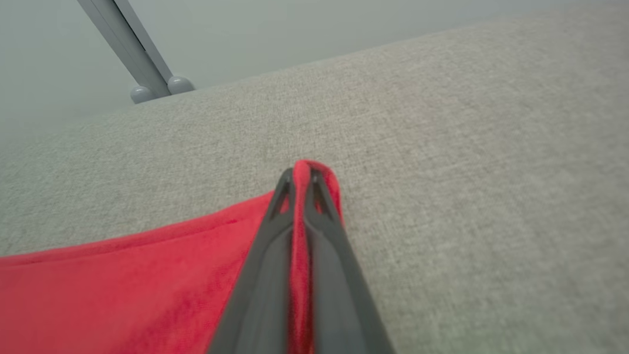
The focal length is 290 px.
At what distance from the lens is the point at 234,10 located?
1.323 ft

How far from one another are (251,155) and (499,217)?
105 mm

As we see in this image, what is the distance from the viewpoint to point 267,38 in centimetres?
44.0

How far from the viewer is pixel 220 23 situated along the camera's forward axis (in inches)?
16.33

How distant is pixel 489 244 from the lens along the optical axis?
93 millimetres

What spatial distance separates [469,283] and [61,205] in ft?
0.609

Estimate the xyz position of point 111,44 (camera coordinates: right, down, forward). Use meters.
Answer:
(-0.316, -0.205, 0.416)

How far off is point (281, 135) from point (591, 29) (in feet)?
0.645

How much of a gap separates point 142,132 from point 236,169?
0.090 metres

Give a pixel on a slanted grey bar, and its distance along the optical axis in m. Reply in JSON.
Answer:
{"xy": [118, 29], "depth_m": 0.404}

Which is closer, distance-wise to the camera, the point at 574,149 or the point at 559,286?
the point at 559,286

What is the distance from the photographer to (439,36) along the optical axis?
19.9 centimetres

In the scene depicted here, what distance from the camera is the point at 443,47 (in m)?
0.181

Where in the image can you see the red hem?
(301, 176)

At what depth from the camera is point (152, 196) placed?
0.133 m

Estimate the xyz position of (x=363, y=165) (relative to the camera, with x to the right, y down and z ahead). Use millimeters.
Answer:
(21, -5, 122)

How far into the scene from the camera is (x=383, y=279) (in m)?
0.091

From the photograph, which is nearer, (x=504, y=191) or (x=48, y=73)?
(x=504, y=191)

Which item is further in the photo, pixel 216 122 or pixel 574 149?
pixel 216 122
